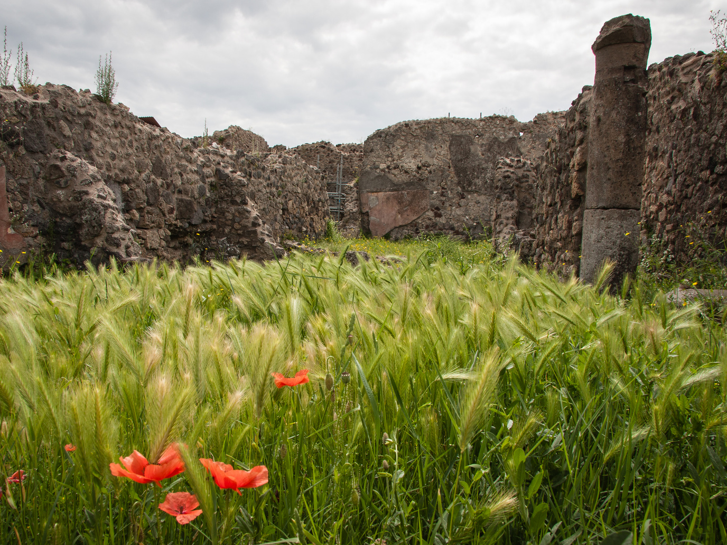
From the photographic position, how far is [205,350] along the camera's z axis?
82 centimetres

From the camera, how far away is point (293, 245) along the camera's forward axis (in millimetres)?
8797

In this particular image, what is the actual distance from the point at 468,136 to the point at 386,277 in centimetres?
1496

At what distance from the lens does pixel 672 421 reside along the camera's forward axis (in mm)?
754

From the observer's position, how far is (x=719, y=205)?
5.05 m

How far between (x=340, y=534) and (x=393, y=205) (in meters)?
15.4

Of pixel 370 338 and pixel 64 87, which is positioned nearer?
pixel 370 338

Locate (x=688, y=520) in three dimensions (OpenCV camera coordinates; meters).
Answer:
(0.48, 0.36, 0.65)

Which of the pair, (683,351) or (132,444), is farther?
(683,351)

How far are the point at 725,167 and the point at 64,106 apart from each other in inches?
285

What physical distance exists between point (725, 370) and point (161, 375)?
0.97 meters

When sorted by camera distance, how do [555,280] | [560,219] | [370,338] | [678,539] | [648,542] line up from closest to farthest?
[648,542] < [678,539] < [370,338] < [555,280] < [560,219]

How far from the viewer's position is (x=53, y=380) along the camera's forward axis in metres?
0.75

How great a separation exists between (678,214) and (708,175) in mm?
620

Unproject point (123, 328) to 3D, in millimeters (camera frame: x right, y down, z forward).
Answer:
(-574, 134, 1016)

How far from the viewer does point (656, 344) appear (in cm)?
97

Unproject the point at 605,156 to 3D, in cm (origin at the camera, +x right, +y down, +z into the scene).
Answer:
(230, -111, 422)

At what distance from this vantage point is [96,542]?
49 cm

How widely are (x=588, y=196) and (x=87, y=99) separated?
5.47 metres

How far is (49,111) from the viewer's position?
170 inches

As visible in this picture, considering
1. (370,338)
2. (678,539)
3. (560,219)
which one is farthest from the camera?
(560,219)

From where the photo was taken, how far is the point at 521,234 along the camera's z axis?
26.0 feet

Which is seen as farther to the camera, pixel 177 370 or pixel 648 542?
pixel 177 370
